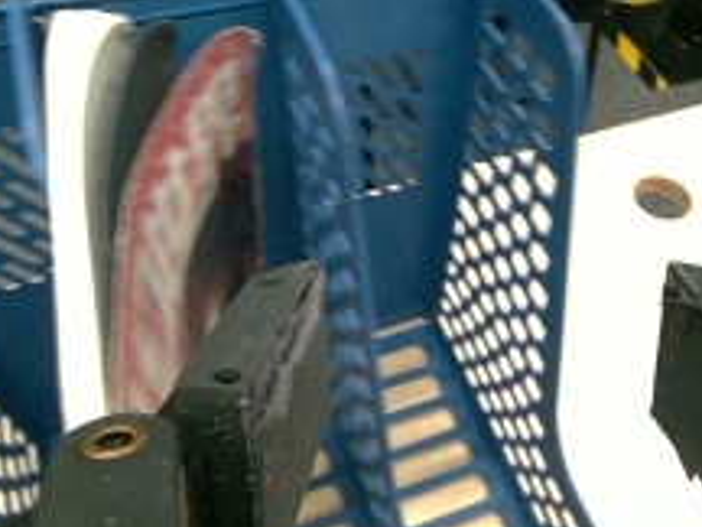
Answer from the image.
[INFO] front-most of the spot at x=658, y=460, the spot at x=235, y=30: the spot at x=235, y=30
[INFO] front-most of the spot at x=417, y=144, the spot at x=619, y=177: the spot at x=417, y=144
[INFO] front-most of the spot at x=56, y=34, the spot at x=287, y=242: the spot at x=56, y=34
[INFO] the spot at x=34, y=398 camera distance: 39.4 cm
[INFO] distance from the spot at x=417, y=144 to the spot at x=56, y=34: 17.3 cm
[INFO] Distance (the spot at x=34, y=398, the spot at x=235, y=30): 24.7 cm
